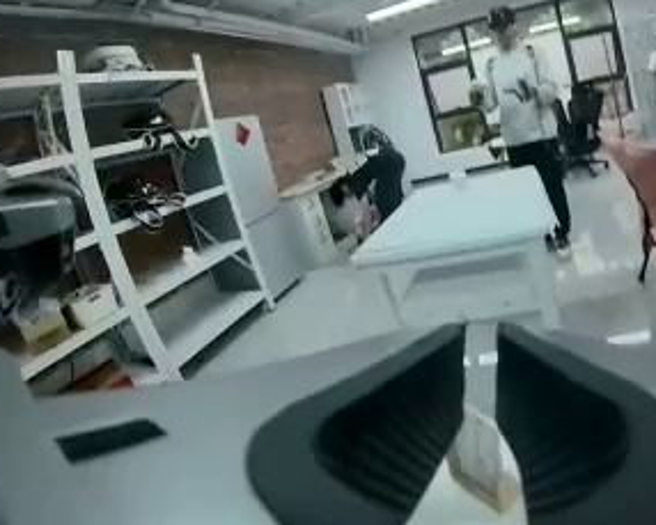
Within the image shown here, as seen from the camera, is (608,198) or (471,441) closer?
(471,441)

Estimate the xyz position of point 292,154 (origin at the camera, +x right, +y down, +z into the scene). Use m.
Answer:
(-0.436, -1.162, 3.896)

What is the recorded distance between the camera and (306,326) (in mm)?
2379

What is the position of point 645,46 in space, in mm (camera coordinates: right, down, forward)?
(3642, -2465, 2317)

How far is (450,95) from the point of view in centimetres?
377.8

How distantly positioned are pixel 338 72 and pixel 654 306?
4.942 metres

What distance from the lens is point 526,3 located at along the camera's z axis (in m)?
2.884

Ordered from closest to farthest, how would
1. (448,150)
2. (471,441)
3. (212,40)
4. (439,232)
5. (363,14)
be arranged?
1. (471,441)
2. (439,232)
3. (212,40)
4. (363,14)
5. (448,150)

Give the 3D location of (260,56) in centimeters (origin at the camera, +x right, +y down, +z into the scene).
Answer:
(-88.1, -212.7, 349.4)

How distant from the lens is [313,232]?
336.1 centimetres

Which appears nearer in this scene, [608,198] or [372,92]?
[608,198]

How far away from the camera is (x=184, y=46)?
276.3 cm

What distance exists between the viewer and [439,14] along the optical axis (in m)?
3.459

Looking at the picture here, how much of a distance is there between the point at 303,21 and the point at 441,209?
11.372 ft

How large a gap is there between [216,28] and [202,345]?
2.487 m

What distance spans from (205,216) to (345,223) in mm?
1664

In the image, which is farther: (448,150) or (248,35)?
(448,150)

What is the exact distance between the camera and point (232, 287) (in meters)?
2.922

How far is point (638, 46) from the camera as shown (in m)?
2.367

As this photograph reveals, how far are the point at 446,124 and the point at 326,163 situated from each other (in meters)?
1.623

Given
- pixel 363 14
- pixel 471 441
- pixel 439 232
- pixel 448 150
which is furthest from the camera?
pixel 448 150

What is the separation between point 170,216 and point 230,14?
1706 mm

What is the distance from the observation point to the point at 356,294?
254.3cm
